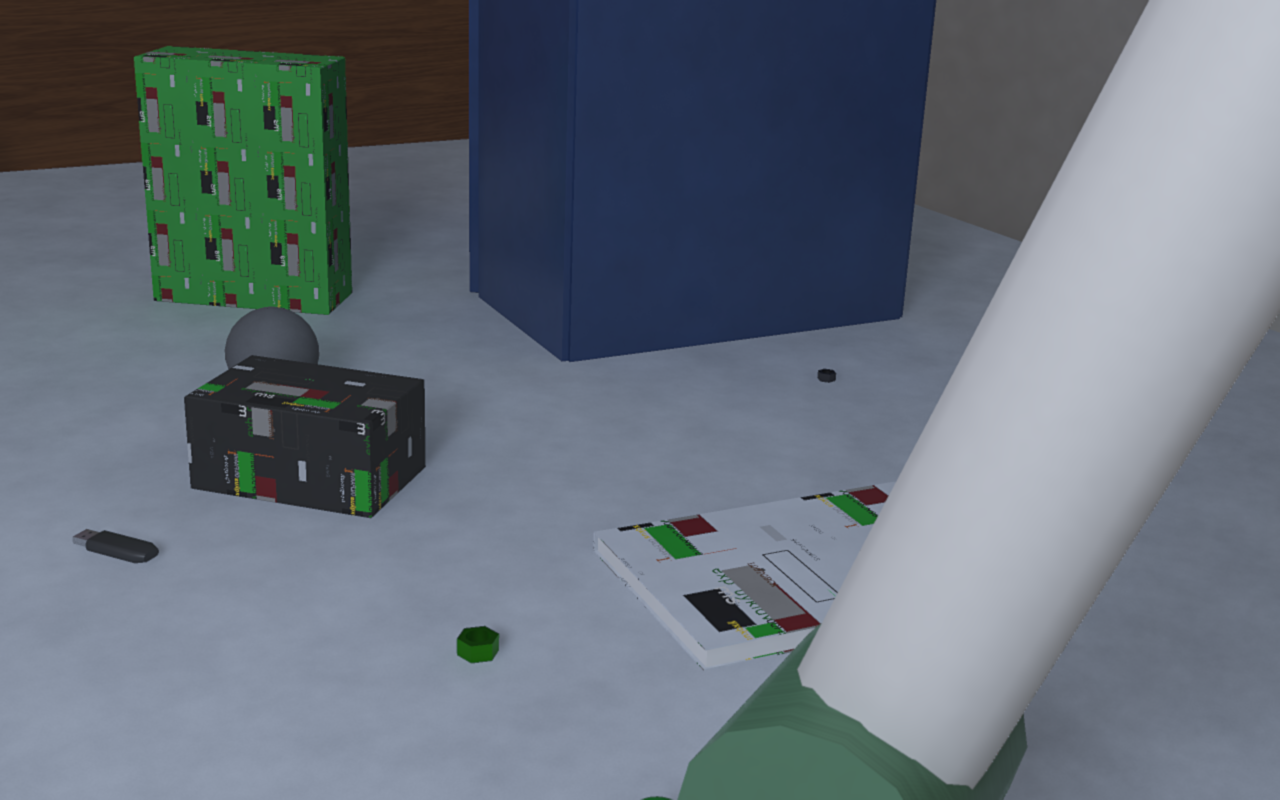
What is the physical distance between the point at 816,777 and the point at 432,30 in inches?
180.73

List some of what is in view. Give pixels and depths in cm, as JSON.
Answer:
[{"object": "nut", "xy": [477, 644], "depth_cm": 76.7}]

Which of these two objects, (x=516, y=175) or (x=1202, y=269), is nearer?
(x=1202, y=269)

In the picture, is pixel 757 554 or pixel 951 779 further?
pixel 757 554

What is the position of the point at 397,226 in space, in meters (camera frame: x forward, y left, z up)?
(1.565, 0.252, 0.180)

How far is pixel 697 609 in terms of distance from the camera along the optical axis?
31.65 inches

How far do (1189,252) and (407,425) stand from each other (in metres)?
0.666

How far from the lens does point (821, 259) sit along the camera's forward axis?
4.184 ft

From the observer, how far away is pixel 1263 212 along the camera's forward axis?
343 millimetres

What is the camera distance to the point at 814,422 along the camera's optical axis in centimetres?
109.7

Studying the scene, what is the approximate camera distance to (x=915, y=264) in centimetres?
150.7

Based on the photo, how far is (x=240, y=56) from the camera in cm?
124.7

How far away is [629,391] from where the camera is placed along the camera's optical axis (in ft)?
3.746

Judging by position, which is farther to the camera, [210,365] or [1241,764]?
[210,365]

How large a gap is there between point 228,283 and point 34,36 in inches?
118.65

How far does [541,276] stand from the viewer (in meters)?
1.212

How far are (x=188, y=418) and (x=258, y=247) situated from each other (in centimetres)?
36.9

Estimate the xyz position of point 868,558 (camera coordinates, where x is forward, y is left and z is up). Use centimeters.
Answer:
(43.2, -6.6, -4.5)
